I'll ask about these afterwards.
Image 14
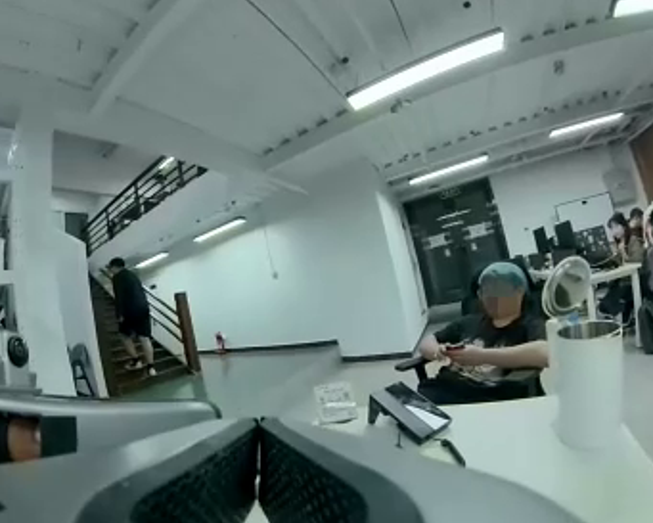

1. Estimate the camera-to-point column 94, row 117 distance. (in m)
1.52 meters
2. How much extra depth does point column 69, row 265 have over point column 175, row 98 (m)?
0.76 meters
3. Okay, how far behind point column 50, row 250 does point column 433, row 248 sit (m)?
4.23 meters
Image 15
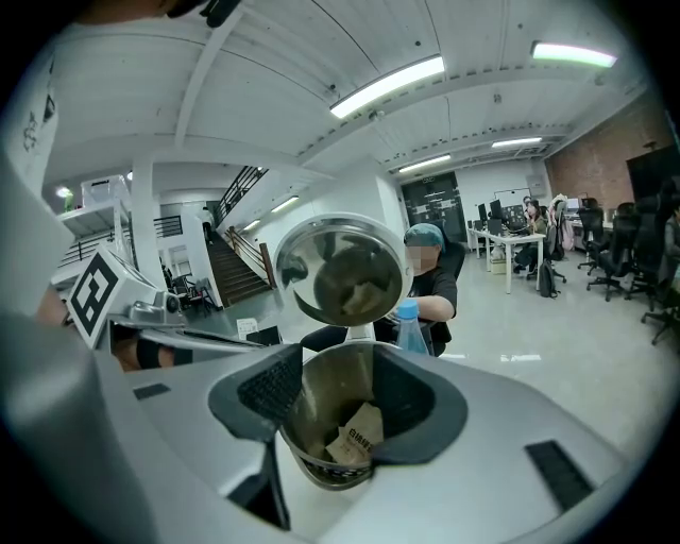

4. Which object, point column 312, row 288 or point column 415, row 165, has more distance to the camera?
point column 415, row 165
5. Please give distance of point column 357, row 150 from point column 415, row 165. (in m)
1.36 meters
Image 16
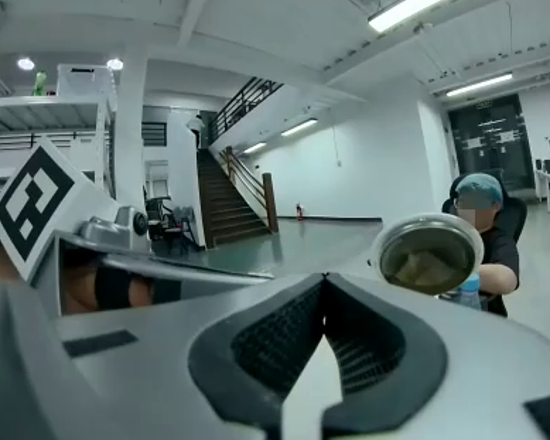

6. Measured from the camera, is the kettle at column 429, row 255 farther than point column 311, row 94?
no
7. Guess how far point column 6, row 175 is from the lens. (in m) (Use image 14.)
0.69 meters
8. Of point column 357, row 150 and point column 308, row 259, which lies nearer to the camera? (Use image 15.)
point column 308, row 259
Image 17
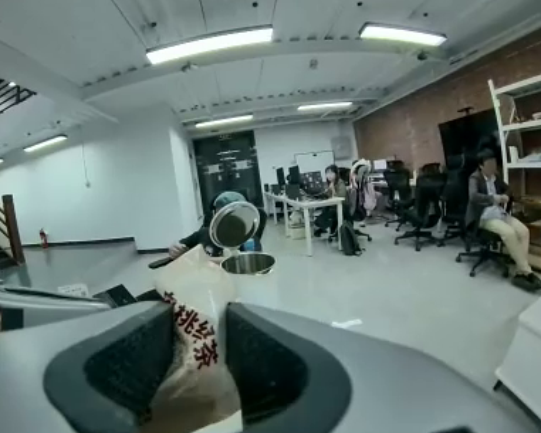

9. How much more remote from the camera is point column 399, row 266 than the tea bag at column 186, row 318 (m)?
2.45 meters
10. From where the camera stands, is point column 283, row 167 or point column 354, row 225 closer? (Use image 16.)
point column 354, row 225
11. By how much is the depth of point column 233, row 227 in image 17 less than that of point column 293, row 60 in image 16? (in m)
1.83 meters
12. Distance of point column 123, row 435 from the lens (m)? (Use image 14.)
0.08 meters
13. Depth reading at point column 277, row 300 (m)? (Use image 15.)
3.13 meters
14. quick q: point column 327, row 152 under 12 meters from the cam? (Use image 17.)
yes
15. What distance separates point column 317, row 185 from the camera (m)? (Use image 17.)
3.01 meters
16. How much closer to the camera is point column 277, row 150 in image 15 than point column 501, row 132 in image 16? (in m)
0.37 meters
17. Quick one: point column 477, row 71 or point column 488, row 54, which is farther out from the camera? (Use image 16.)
point column 477, row 71
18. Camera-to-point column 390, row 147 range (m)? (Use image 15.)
2.81 meters
